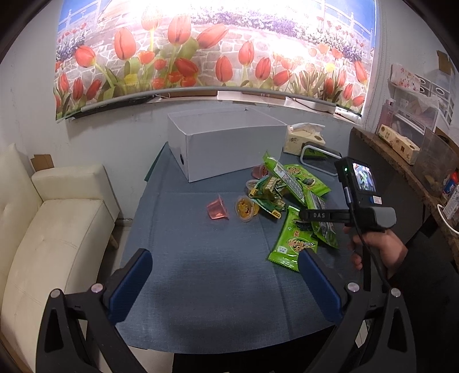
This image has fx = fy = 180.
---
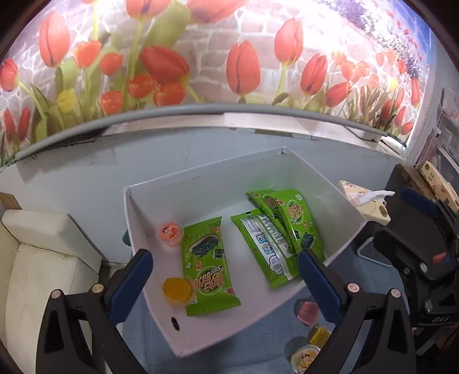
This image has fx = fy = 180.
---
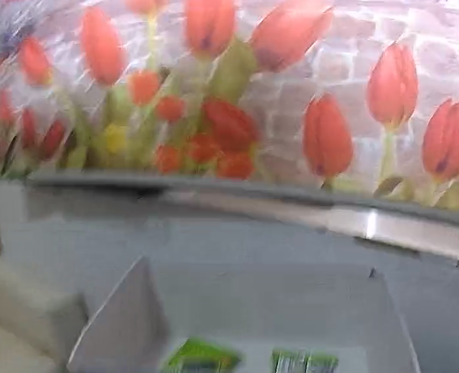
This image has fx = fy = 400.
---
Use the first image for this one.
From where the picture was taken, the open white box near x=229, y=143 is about 39.0 cm away.
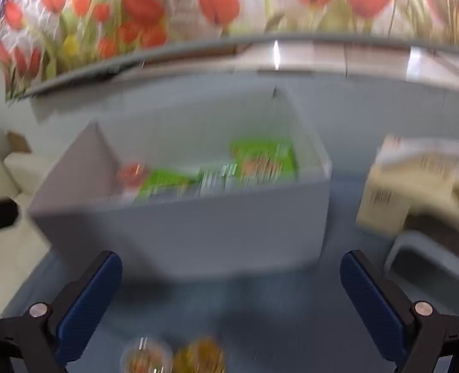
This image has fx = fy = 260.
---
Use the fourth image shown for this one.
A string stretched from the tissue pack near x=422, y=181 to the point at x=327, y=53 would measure 31.2 cm.
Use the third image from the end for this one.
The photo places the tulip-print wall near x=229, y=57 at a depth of 21.7 cm.
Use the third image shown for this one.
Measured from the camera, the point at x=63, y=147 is 68.8 cm away.
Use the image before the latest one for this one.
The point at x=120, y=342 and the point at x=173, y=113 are 32.2 cm apart.
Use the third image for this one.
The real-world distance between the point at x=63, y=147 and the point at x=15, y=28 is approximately 30.2 cm.
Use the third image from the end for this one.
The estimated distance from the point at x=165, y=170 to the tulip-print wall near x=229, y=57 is 27.6 cm.
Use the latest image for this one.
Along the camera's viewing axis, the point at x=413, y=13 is 24.0 cm out.
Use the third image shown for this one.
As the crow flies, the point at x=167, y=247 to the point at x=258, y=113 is 30.2 cm.
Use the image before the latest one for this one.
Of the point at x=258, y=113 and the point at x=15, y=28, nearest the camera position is the point at x=258, y=113.
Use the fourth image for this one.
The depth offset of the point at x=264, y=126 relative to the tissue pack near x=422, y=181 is 16.4 cm.
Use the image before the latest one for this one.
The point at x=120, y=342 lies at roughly 39.1 cm from the camera.
